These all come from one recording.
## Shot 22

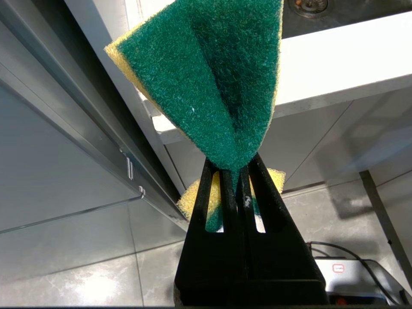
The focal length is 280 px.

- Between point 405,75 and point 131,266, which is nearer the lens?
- Point 405,75 is in front.
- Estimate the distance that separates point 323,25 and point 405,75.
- The distance is about 15 inches.
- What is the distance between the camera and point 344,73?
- Close to 15 inches.
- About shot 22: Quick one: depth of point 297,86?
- That's 15 inches.
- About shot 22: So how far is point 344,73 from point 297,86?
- 3 inches or so.
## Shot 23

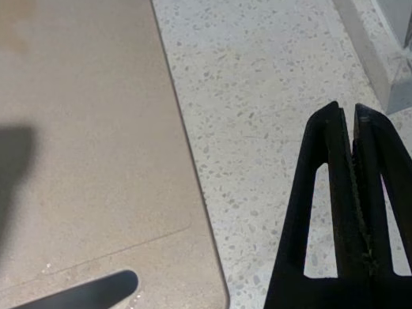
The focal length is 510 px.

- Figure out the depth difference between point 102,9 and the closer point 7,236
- Looks like 3 inches.
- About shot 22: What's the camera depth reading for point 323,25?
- I'd estimate 27 inches.
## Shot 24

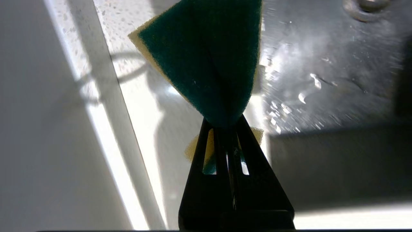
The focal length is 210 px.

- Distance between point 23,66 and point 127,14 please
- Best guess: 5 inches.
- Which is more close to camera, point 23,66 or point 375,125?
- Point 23,66 sits closer.
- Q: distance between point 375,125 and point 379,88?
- 3 inches
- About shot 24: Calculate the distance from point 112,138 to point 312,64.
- roughly 17 inches
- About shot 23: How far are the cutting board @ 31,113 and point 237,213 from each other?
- Close to 6 inches.
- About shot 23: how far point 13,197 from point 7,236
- Straight line: 1 inch.
